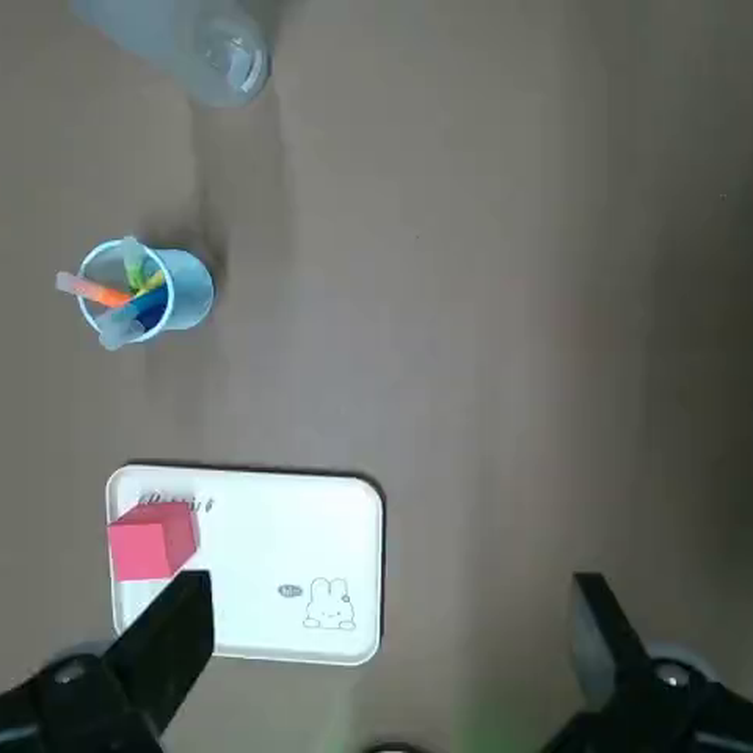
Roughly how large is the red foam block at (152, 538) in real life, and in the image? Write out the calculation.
Real size ~ 7.6 cm
Edges: (147, 506), (158, 577)
Size in the image = sqrt((158 - 147)**2 + (577 - 506)**2) = 72 px
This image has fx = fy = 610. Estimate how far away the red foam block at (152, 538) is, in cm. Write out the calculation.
Distance from the camera = focal length * real size / size in the image = 610 * 7.6 / 72 = 64.4 cm
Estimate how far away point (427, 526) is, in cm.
65.8
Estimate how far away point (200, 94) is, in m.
0.550
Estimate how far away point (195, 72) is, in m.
0.497
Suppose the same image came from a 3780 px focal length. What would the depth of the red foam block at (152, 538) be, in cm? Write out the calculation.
Distance from the camera = focal length * real size / size in the image = 3780 * 7.6 / 72 = 399.0 cm
